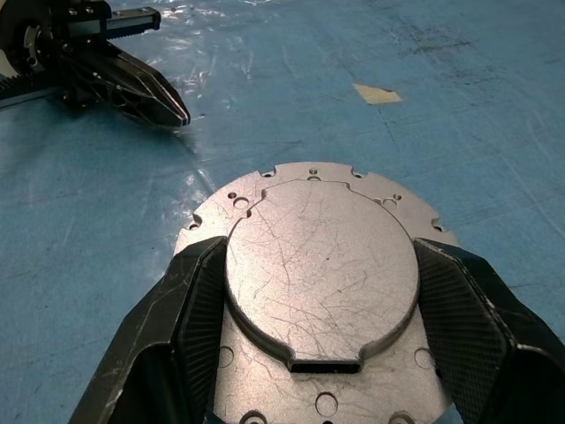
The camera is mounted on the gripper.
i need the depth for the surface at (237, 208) The distance from the camera to the surface at (237, 208) is 11.1 centimetres.
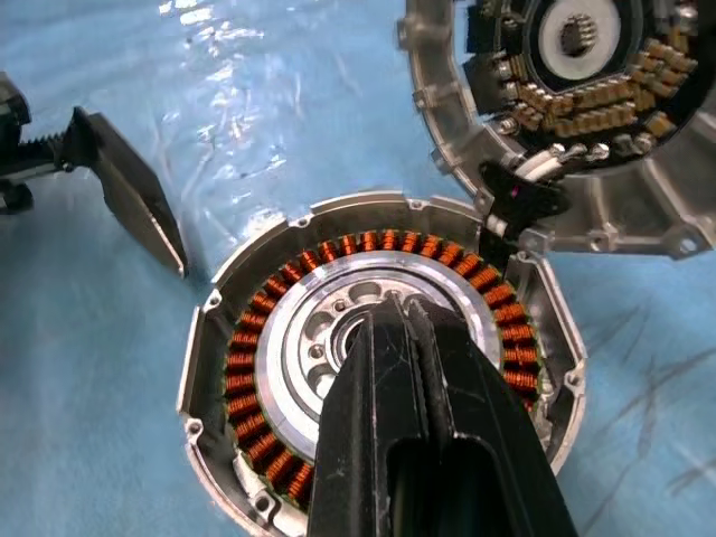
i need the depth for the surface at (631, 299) The distance from the camera to the surface at (631, 299) is 13.8 centimetres.
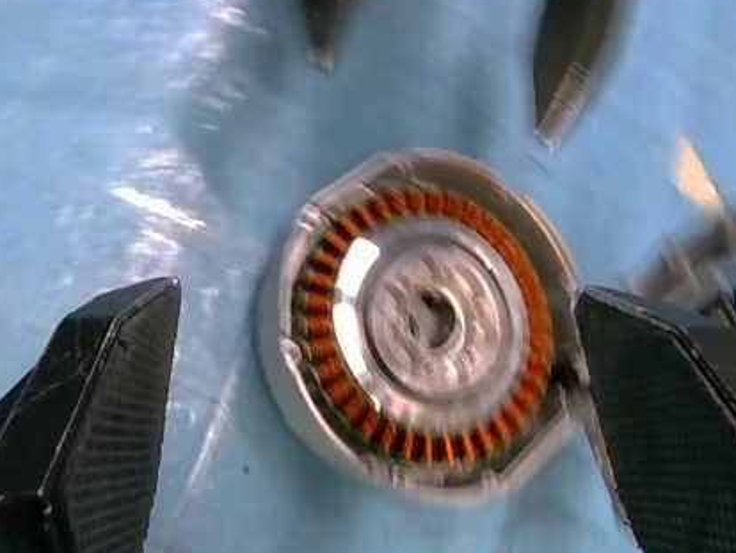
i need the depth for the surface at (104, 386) The distance from the camera to the surface at (104, 386) is 7.2 centimetres.
